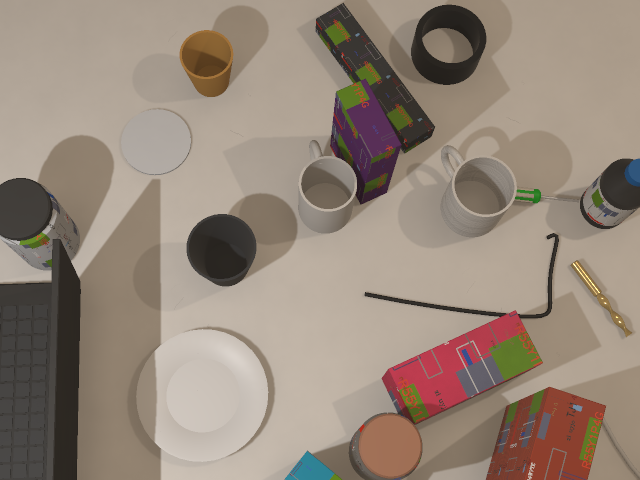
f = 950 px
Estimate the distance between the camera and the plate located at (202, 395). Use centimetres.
~115.1 cm
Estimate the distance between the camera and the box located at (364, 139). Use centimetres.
~106.3 cm
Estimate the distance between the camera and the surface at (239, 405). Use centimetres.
~114.8 cm
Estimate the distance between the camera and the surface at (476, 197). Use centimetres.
~122.8 cm
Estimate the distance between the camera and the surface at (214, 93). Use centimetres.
~124.5 cm
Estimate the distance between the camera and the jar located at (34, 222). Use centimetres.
~105.3 cm
